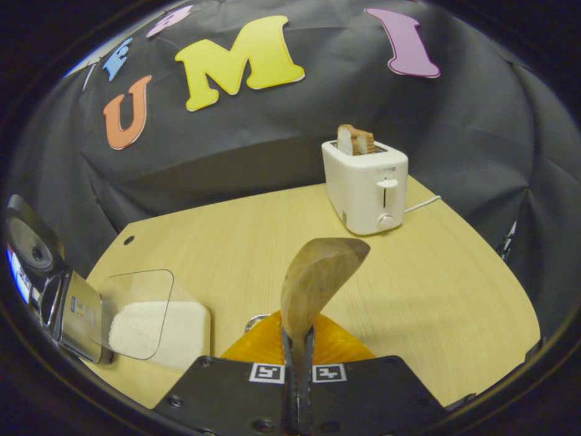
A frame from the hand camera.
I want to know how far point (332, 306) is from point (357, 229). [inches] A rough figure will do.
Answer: 6
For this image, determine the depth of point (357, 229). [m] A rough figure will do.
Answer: 0.35
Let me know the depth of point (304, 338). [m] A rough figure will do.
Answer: 0.09
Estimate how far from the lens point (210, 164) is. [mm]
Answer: 562
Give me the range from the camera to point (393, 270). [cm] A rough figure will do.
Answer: 27
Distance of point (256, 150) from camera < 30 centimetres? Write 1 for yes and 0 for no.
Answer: 0
